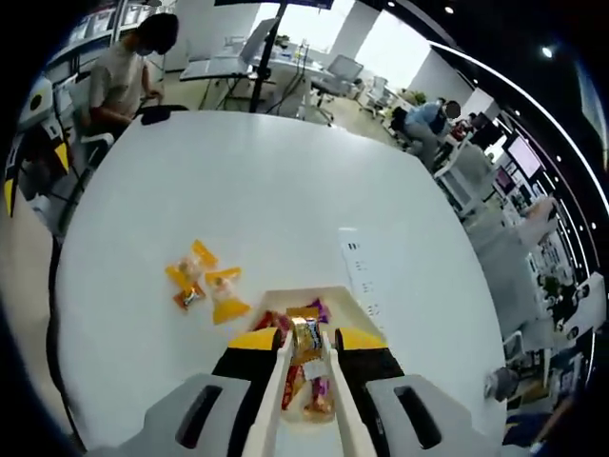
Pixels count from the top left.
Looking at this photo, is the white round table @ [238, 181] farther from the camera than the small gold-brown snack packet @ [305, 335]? yep
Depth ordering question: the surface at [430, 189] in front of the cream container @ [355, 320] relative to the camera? nope
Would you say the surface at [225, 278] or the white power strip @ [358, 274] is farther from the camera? the white power strip @ [358, 274]
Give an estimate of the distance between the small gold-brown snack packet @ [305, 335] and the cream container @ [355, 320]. 19.1 centimeters
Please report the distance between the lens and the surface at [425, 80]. 324.8 centimeters
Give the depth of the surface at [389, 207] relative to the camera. 49.9 centimeters
